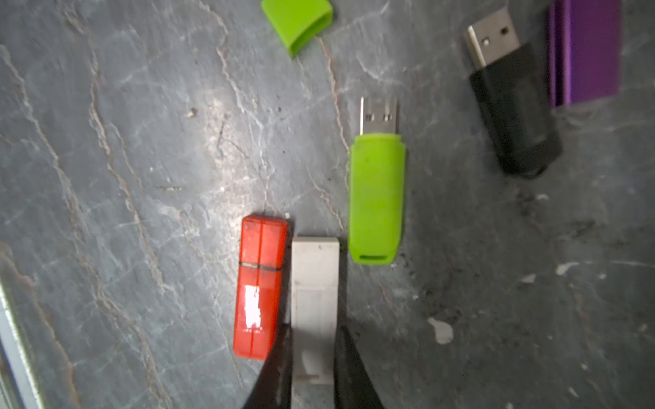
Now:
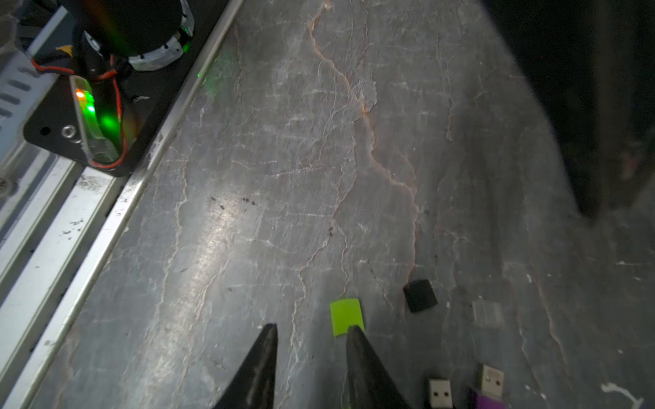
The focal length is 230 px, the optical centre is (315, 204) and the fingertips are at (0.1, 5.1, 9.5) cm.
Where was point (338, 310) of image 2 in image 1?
[281, 11]
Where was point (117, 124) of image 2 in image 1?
out of view
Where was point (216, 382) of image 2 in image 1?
[178, 208]
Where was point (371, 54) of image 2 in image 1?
out of view
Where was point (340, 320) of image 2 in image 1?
[289, 22]
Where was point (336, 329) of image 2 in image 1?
[287, 38]
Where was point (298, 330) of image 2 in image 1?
[242, 87]
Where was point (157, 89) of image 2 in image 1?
out of view
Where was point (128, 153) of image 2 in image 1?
out of view
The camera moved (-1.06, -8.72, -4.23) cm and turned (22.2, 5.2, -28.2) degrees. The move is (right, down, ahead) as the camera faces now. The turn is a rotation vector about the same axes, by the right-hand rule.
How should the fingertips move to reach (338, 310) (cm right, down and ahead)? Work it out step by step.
Same point in image 1: (281, 11)
Lens distortion: small
Without the rotation = (281, 11) rotated by (-22.2, -5.2, 28.2) degrees = (327, 128)
Parallax in y = 128 - 310 = -182 px
Pixels from centre = 128 - 204 = -76 px
Depth = (focal length * move down - pixels from centre * move ahead) / parallax = (230 * (-8.72) - (-76) * (-4.23)) / (-182) = (-2005.6 - 321.48) / (-182) = -2327.08 / (-182) = 12.8 cm
Right of the camera ≈ 1.3 cm
Down from the camera ≈ 5.5 cm
Offset = (right, down, depth) - fingertips = (1.3, 5.5, 12.8) - (0.1, 5.1, 9.5) = (1.2, 0.4, 3.3) cm
Would closing now pinch that exact spot? no
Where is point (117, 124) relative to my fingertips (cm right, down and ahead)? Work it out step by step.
Same point in image 1: out of view, so can't triangulate
Depth by eye ≈ 14.5 cm
Right of the camera ≈ -12.5 cm
Down from the camera ≈ -4.8 cm
Offset = (right, down, depth) - fingertips = (-12.5, -4.8, 14.5) - (0.1, 5.1, 9.5) = (-12.6, -9.9, 5.0) cm
Would closing now pinch that exact spot? no
